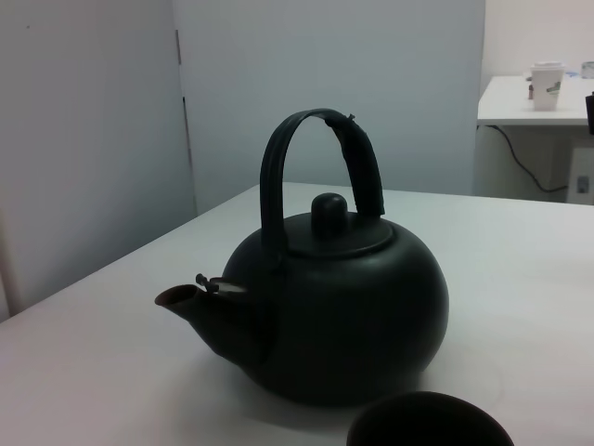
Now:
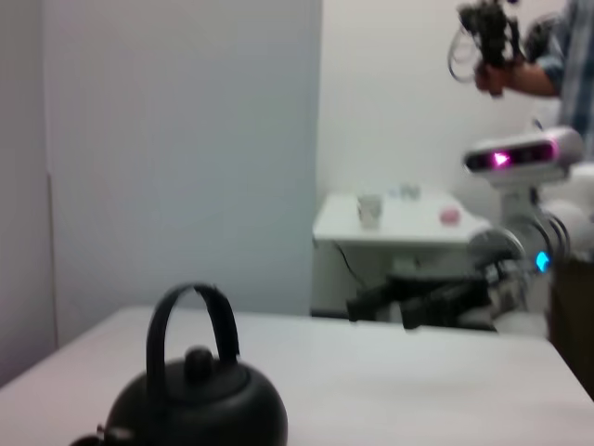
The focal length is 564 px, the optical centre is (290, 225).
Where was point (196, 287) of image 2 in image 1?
[326, 118]
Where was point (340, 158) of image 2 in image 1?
[508, 34]
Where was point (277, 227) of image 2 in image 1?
[434, 84]
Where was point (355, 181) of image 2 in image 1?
[525, 61]
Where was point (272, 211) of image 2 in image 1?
[428, 64]
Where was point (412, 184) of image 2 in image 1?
out of view
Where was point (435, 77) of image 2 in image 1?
out of view
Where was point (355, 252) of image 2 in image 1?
[523, 141]
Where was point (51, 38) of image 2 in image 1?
out of view
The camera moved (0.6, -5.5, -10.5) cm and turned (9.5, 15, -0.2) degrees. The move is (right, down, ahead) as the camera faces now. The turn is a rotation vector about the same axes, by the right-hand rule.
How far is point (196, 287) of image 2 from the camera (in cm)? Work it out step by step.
Match in image 1: (326, 118)
Lens distortion: small
Corrected for the turn = (326, 118) rotated by (-9.5, -15, 0.2) degrees = (177, 212)
Disparity in y = 212 − 287 = -75 px
Pixels from centre = 212 − 225 = -13 px
Depth = (focal length × move down − pixels from centre × move ahead) / disparity = (564 × (-5.5) − (-13) × (-10.5)) / (-75) = (-3102 − 136.5) / (-75) = -3238.5 / (-75) = 43.2 cm
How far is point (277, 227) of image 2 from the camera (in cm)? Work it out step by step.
Match in image 1: (434, 84)
Lens distortion: small
Corrected for the turn = (434, 84) rotated by (-9.5, -15, 0.2) degrees = (282, 184)
Disparity in y = 184 − 227 = -43 px
Pixels from centre = 184 − 225 = -41 px
Depth = (focal length × move down − pixels from centre × move ahead) / disparity = (564 × (-5.5) − (-41) × (-10.5)) / (-43) = (-3102 − 430.5) / (-43) = -3532.5 / (-43) = 82.2 cm
